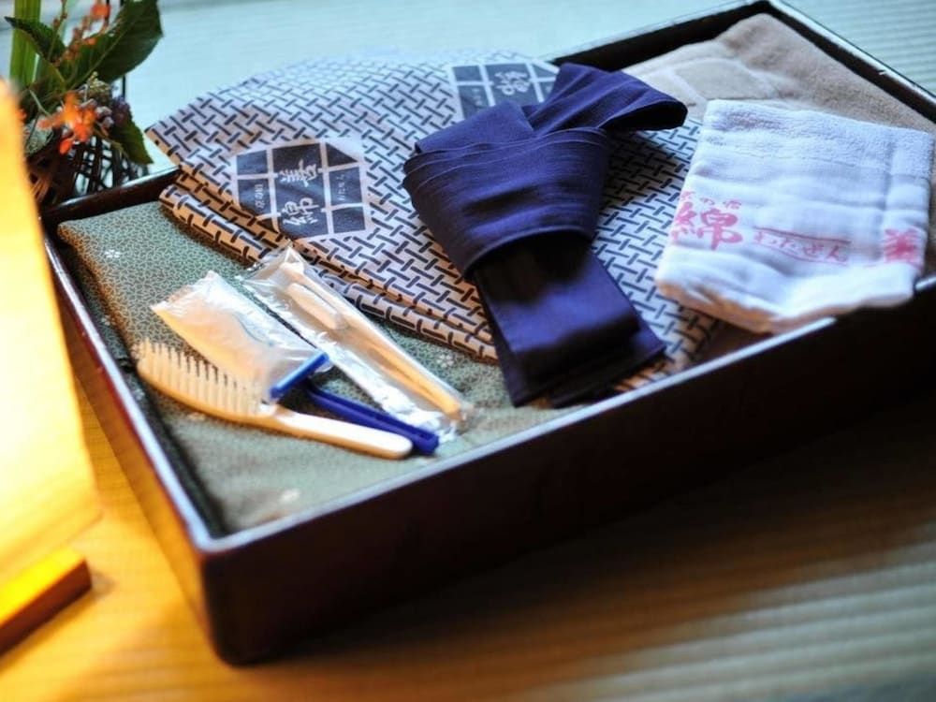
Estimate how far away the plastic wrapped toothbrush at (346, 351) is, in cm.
94.0
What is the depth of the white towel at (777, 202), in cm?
96.3
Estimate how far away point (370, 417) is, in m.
0.87
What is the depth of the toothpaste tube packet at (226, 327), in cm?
91.9
